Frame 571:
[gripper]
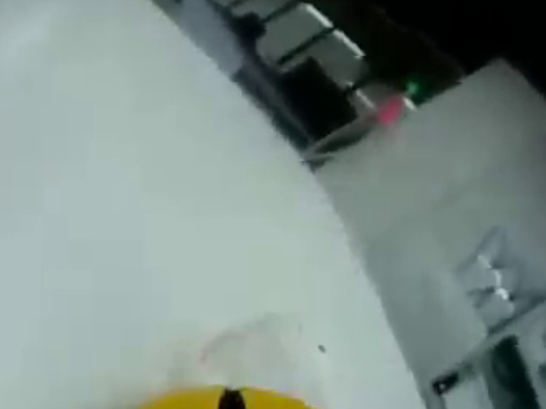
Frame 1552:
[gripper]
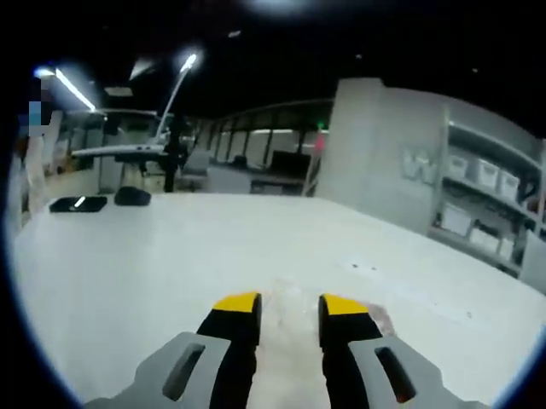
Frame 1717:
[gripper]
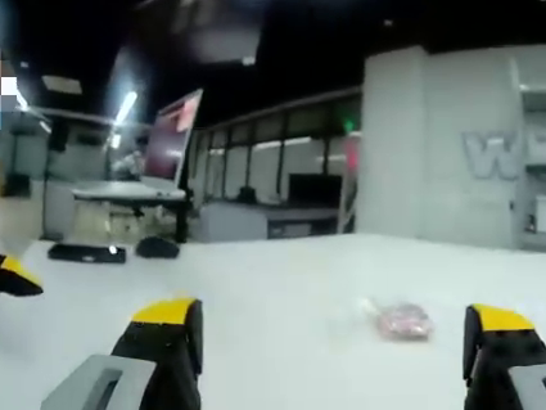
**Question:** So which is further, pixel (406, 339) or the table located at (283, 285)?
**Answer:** The table located at (283, 285), by depth.

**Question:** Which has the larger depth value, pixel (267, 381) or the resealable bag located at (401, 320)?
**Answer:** The resealable bag located at (401, 320) is further away.

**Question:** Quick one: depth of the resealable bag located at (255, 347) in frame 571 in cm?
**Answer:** 16.8 centimetres, roughly.

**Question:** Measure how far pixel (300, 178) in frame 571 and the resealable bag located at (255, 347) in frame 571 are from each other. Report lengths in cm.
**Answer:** Straight line: 49.5 centimetres.

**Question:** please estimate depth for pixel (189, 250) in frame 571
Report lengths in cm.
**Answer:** Roughly 16.6 centimetres from the viewpoint.

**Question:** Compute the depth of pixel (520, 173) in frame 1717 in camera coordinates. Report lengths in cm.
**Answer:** I'd say 129.0 centimetres.

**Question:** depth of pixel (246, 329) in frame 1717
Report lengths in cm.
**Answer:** I'd say 29.3 centimetres.

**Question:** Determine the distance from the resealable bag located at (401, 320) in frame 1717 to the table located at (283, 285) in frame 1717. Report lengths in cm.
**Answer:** Estimated: 22.4 centimetres.

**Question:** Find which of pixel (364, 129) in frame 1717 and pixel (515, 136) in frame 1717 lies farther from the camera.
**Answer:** Pixel (364, 129) in frame 1717 is farther.

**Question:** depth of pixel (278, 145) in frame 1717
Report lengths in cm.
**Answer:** The camera is 461.0 centimetres from pixel (278, 145) in frame 1717.

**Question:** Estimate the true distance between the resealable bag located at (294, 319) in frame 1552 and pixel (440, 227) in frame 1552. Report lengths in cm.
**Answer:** About 211.3 centimetres, straight-line.

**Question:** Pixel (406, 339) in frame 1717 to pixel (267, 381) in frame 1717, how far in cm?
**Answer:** I get 16.5 centimetres.

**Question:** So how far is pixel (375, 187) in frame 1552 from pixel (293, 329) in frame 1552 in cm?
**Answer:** Roughly 253.6 centimetres in a straight line.

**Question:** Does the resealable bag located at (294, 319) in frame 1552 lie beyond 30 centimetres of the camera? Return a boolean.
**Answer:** False

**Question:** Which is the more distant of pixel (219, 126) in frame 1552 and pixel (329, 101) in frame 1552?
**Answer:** That's pixel (219, 126) in frame 1552.

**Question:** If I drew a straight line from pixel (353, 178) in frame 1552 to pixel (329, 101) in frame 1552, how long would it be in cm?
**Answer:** Just about 188.0 centimetres.

